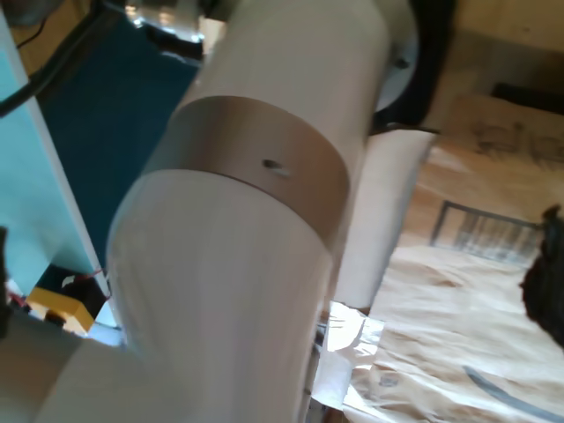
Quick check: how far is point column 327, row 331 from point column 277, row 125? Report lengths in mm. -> 352 mm
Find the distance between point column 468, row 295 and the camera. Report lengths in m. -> 0.351 m
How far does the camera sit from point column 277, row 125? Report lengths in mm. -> 211 mm
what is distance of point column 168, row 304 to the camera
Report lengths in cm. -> 17.3 cm
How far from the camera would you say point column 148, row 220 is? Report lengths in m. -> 0.190 m
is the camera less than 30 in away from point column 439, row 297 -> Yep
